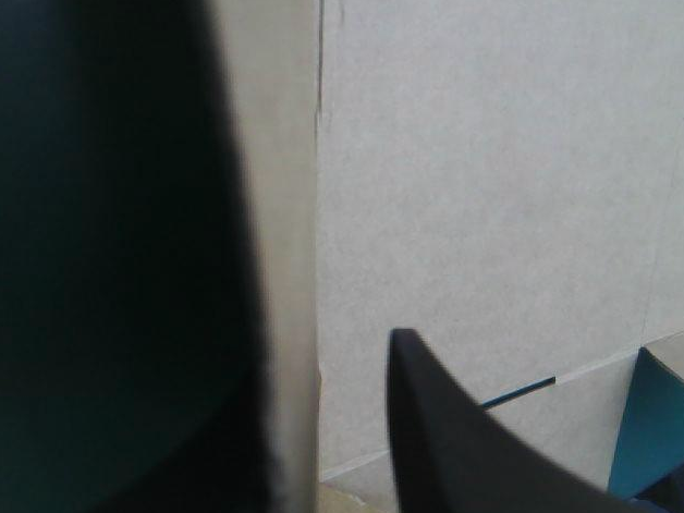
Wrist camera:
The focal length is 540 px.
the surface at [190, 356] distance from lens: 5.1in
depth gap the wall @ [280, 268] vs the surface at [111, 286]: 0.9in
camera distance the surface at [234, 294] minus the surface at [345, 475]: -2.5in
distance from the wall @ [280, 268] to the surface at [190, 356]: 1.2in
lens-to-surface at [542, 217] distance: 8.1in
